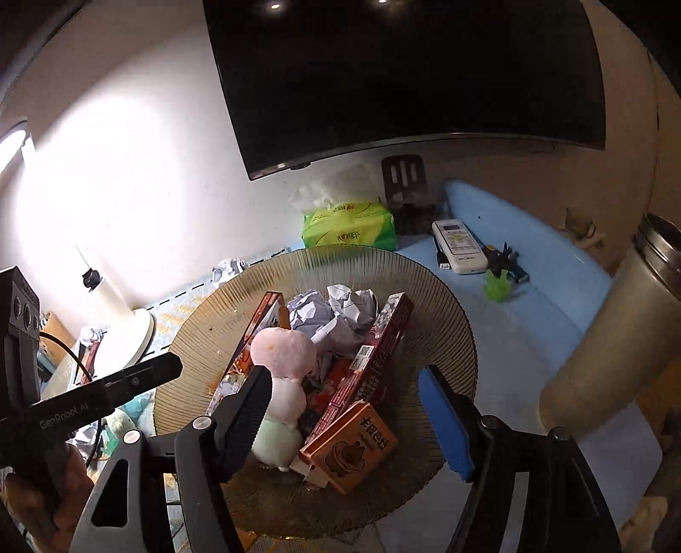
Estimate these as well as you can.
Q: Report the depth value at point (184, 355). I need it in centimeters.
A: Approximately 23 centimeters.
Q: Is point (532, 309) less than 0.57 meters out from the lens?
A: Yes
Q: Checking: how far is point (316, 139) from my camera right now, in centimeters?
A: Looks like 26 centimeters.
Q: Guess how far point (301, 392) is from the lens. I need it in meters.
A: That's 0.18 meters.
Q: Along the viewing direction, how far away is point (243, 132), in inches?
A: 9 inches, roughly.
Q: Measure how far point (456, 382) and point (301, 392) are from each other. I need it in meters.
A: About 0.11 meters.
